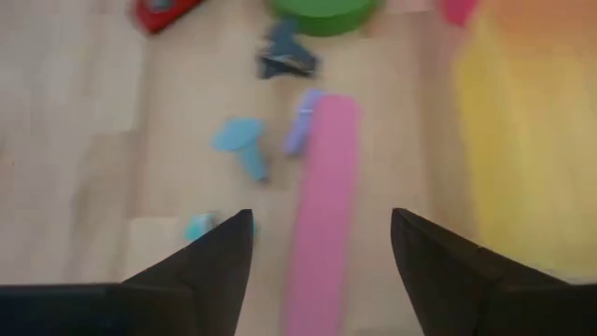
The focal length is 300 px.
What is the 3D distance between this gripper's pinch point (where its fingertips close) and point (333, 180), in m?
0.063

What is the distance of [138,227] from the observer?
0.810ft

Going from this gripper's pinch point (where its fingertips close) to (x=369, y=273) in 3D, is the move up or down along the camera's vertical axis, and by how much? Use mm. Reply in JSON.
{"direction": "down", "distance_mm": 58}

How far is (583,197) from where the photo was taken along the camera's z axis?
0.224 meters

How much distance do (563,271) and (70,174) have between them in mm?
400

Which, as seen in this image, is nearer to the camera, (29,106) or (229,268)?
(229,268)

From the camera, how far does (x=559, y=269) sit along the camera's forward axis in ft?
0.701

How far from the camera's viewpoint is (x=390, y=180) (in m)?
0.241

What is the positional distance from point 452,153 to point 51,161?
34.7cm

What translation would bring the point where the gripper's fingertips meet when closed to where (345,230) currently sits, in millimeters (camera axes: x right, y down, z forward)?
(18, 15, 60)

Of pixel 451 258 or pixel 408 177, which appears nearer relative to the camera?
pixel 451 258

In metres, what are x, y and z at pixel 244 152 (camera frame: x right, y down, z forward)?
(-0.037, -0.013, 0.223)

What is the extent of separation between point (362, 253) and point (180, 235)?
0.144 m

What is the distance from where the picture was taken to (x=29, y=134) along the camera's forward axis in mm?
277

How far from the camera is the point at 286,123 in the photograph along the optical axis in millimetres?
260

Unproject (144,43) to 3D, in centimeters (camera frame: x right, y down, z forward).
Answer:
(-14.8, -12.4, 29.4)

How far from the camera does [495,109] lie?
0.812 feet

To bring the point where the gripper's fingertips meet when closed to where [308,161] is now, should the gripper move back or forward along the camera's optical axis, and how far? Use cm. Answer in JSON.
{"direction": "forward", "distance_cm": 6.1}

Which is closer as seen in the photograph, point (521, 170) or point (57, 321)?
point (57, 321)

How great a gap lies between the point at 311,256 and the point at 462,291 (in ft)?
0.351

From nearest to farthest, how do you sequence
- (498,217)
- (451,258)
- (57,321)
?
1. (57,321)
2. (451,258)
3. (498,217)

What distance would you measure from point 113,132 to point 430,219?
0.281m

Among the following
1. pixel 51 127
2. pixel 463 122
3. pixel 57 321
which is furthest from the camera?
pixel 51 127

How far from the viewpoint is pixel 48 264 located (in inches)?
9.63

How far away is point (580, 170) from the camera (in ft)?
0.755

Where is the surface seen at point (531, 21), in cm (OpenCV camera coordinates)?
(20.6, -13.1, 26.1)

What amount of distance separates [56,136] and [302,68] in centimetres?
23.3
